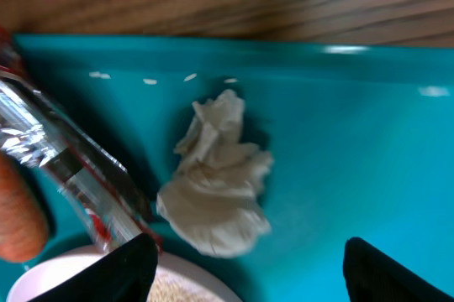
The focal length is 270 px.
Prompt: Would the wrapper @ (x=34, y=133) have to move leftward in the picture to reach its centre?
Response: no

Prompt: Would the carrot @ (x=13, y=222) need a longer hook than the wrapper @ (x=34, y=133) to pull it in to the camera?
Response: yes

Prompt: If this photo were placed immediately to the left of another photo, would the carrot @ (x=13, y=222) be closer to the join than to this photo's outer edge?
Response: no

Prompt: If a waterline drawn on the image rose steadily from its bottom edge, which of the wrapper @ (x=34, y=133) or the carrot @ (x=13, y=222) would it reach first?
Response: the carrot

Prompt: Going from the top of the image toward the bottom, which do you get to later: the wrapper @ (x=34, y=133) or the carrot @ (x=13, y=222)?
Response: the carrot

